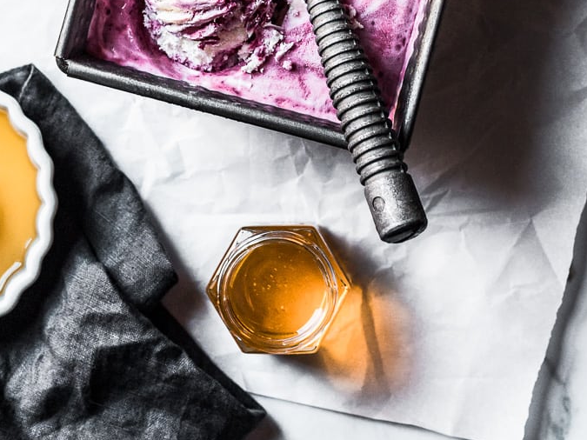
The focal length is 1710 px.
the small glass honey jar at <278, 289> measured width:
5 cm.
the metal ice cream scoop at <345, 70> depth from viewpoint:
60 cm.
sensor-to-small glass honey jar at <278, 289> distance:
69 cm.
